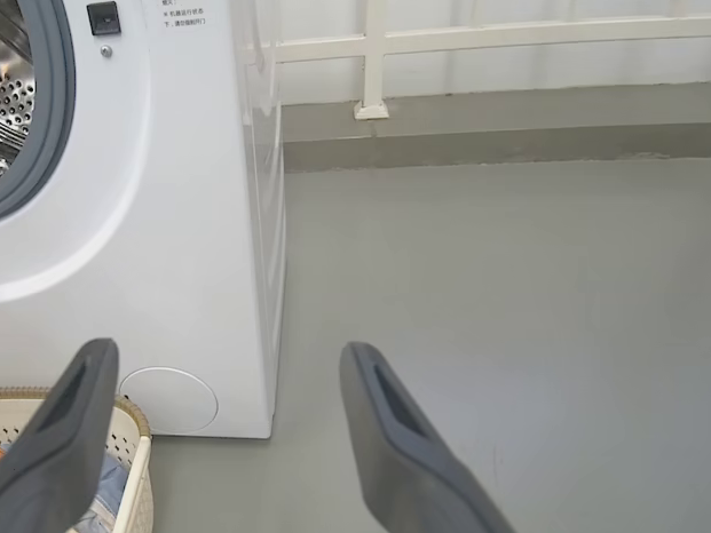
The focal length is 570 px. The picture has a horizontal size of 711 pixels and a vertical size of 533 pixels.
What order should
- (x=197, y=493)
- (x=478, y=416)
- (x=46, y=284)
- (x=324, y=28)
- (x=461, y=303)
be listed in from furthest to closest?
(x=324, y=28) > (x=461, y=303) > (x=478, y=416) > (x=197, y=493) > (x=46, y=284)

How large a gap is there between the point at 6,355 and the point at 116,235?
0.202m

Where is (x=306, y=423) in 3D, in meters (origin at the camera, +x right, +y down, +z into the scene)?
(-0.056, 0.175, 0.639)

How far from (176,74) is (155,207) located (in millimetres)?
107

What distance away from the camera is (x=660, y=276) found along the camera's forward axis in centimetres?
88.1

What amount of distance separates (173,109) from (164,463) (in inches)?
15.13

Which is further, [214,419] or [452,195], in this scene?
[452,195]

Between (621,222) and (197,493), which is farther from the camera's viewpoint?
(621,222)

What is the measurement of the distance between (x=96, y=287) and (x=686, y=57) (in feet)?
4.207

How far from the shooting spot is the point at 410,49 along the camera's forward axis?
3.713 ft

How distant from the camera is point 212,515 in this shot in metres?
0.538

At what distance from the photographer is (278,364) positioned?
0.711 m

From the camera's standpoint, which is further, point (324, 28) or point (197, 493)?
point (324, 28)

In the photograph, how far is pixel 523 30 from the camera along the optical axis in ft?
3.736

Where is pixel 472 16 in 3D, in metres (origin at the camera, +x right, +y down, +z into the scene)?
(0.208, -0.462, 1.133)

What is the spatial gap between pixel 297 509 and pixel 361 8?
922 millimetres

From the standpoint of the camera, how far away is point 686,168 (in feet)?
3.804

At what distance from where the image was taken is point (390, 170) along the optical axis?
1.172m

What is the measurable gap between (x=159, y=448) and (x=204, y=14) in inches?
17.70

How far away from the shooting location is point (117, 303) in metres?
0.475

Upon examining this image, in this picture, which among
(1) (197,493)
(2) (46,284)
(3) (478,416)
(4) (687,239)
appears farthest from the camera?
(4) (687,239)

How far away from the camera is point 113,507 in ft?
1.442

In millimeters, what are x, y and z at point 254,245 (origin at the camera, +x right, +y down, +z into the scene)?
(-81, -17, 458)
